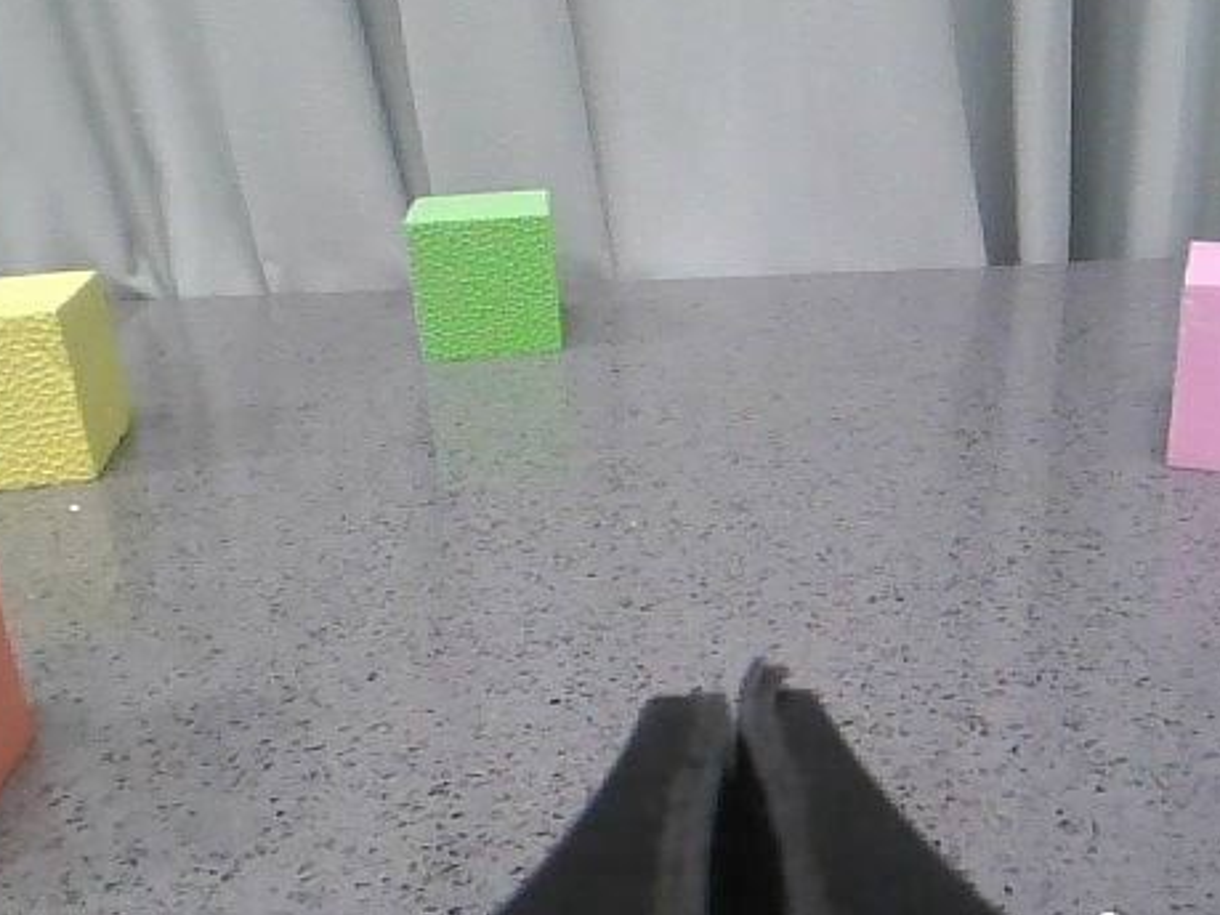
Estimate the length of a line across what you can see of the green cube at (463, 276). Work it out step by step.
Actual size ≈ 5.9 cm
Edge pixels: (413, 281), (553, 269)
Size in pixels = √((553 − 413)² + (281 − 269)²) = 141 px
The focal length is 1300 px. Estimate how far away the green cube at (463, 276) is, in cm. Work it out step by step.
Distance = focal length × actual size / size in pixels = 1300 × 5.9 / 141 = 54.4 cm
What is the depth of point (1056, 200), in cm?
68.2
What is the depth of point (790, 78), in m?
0.656
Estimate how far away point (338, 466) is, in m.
0.453
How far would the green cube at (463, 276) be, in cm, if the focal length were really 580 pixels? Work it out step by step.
Distance = focal length × actual size / size in pixels = 580 × 5.9 / 141 = 24.3 cm
